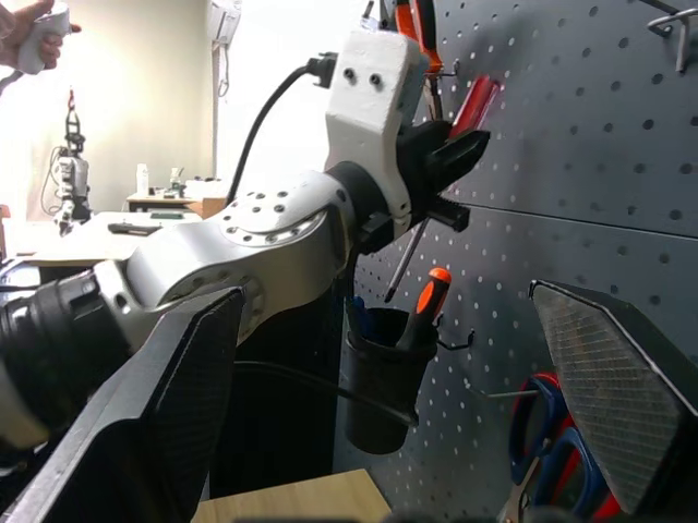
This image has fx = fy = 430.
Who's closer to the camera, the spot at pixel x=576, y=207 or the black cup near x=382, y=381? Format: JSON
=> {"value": "spot at pixel x=576, y=207"}
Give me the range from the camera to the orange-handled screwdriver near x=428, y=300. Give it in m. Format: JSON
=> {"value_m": 0.383}
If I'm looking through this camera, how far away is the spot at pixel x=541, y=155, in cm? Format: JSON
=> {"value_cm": 30.5}
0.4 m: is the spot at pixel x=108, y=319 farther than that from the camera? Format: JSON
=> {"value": false}
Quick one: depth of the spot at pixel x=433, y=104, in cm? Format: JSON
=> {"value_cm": 40.0}
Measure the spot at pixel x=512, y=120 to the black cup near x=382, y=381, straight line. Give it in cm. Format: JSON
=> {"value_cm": 23.5}
